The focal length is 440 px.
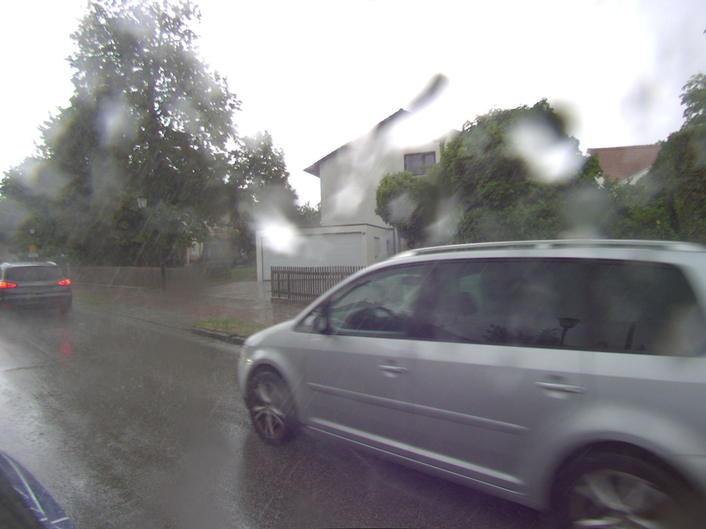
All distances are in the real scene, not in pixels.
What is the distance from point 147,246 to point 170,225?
6.72 feet

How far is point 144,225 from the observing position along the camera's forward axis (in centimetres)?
2504

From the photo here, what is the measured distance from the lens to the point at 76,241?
26520 mm

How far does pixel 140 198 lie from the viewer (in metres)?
19.7

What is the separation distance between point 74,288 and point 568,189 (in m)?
13.5

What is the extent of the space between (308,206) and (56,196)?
176 feet

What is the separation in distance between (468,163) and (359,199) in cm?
1870

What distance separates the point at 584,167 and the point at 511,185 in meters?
1.79

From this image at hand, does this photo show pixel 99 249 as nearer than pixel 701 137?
No

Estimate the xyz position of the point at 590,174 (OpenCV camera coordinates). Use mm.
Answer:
(4877, -1799, 8789)

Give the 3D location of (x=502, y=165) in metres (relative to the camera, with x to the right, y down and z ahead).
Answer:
(3.05, -1.95, 8.81)

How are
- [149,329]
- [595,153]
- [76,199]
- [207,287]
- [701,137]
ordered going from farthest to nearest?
[76,199], [207,287], [149,329], [595,153], [701,137]

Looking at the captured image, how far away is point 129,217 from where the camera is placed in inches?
932

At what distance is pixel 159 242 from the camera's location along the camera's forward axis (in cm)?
2356

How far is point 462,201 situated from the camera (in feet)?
31.6

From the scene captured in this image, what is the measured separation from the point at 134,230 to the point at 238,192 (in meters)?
8.64

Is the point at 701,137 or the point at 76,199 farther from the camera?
the point at 76,199

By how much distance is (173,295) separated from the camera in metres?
19.7

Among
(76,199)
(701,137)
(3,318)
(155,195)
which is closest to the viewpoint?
(701,137)

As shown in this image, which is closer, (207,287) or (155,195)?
(207,287)

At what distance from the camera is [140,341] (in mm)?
9026

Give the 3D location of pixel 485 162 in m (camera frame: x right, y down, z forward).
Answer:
(2.75, -2.06, 8.98)

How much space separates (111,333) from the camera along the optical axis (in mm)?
10113
